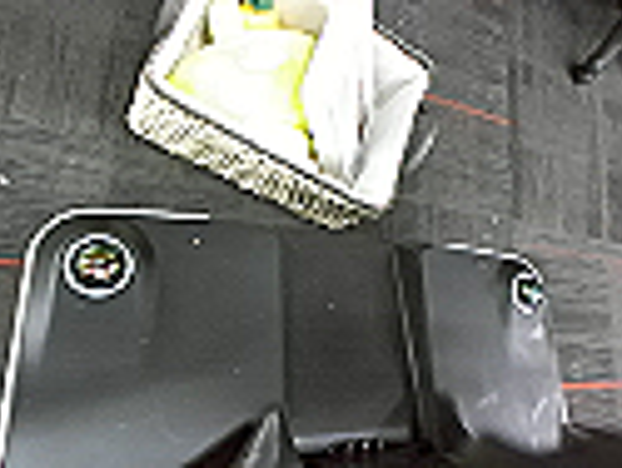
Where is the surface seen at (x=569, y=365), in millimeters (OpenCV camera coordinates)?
(624, 318, 1035)

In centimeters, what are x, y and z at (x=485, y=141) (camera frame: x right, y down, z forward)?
(40.8, -21.6, 103.1)

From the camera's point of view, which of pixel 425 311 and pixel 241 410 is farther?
pixel 425 311

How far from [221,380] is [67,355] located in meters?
0.130

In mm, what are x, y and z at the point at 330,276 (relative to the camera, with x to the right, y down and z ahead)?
(25, 52, 544)

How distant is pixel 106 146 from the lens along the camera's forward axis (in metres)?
0.683

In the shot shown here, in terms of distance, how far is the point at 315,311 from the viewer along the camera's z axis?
0.518m

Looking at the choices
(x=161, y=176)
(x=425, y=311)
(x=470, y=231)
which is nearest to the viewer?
(x=425, y=311)

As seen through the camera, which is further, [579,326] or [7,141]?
[579,326]

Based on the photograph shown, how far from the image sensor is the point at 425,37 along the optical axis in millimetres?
1001

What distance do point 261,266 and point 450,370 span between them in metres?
0.263

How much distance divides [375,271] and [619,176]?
3.520 ft

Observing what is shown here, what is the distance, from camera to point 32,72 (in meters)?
0.657

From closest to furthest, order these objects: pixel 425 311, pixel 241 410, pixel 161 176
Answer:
pixel 241 410, pixel 425 311, pixel 161 176

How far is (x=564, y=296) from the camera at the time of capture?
3.505 ft

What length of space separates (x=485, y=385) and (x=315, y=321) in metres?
0.233

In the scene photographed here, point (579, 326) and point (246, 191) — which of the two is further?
point (579, 326)

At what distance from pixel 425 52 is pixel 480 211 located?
37.7 cm

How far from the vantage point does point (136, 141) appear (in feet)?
2.304

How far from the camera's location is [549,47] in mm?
1192

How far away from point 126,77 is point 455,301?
1.943 ft

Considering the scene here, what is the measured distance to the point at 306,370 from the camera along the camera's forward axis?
1.593 feet

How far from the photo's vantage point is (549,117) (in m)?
1.147
